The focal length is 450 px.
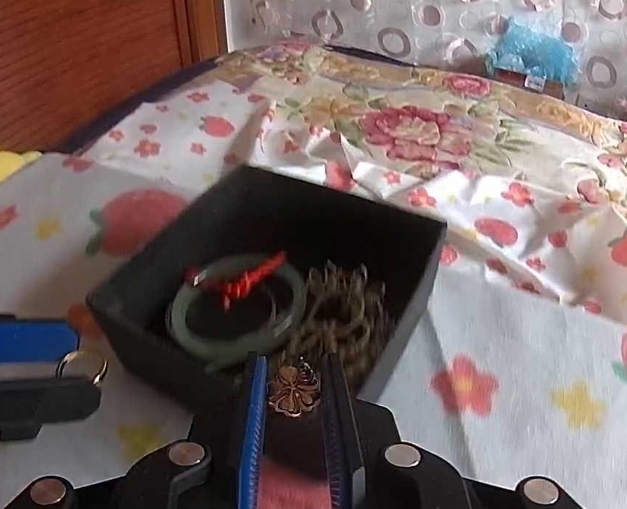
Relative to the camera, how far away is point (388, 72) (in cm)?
124.2

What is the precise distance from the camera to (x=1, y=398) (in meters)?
0.102

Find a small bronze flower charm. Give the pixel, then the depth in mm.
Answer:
(294, 393), 119 mm

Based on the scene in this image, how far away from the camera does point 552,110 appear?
3.462 feet

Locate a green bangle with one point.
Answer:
(234, 331)

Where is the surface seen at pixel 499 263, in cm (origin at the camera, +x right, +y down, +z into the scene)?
(28.6, 1.4, 65.4)

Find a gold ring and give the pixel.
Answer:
[80,366]

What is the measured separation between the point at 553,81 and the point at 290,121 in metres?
1.180

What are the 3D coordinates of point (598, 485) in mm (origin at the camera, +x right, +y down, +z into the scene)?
(138, 110, 163)

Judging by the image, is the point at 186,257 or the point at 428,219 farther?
the point at 186,257

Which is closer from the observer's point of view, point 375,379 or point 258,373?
point 258,373

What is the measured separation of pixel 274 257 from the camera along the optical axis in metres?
0.241

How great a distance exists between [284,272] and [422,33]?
190.1cm

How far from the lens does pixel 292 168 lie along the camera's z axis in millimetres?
778

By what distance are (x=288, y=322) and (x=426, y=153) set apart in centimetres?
79.2

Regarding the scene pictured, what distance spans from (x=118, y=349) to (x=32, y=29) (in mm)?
909

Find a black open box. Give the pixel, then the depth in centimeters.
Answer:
[143, 302], 21.9 centimeters

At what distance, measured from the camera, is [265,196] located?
10.25 inches

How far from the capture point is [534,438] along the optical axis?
0.188 meters

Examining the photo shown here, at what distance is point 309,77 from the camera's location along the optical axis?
1198 mm

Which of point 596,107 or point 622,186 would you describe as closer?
point 622,186
